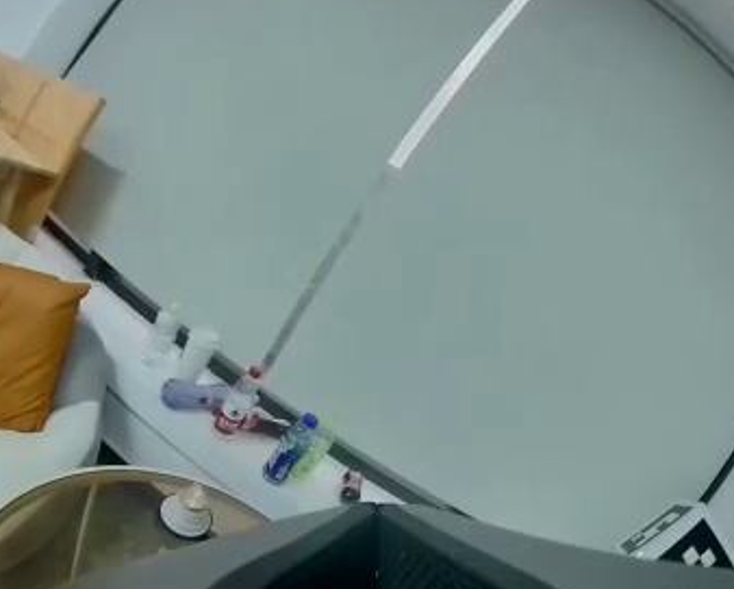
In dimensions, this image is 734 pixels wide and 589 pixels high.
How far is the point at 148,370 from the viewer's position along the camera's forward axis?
841 millimetres

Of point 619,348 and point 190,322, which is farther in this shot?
point 190,322

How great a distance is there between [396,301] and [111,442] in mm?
978

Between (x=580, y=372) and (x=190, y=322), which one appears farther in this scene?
(x=190, y=322)

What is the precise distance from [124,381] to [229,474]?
0.399 m

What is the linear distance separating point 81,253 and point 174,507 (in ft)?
4.035

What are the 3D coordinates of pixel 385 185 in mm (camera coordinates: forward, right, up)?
(939, 52, 314)

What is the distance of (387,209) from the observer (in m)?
0.936

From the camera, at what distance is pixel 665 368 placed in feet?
2.727

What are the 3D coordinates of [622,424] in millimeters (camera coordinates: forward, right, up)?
(843, 835, -396)

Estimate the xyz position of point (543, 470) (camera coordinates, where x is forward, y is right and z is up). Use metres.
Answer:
(0.867, 0.571, -0.546)

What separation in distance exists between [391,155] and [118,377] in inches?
39.56

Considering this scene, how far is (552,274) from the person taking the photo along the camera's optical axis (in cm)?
87.8

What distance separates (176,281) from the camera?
102.0 cm

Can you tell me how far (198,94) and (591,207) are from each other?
52.96 inches

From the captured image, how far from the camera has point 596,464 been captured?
0.849 m

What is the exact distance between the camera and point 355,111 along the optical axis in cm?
95.8

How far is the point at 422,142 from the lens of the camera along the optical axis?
0.932 metres

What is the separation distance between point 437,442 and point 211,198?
1049mm

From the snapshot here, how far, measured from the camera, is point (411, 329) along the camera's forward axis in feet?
3.010
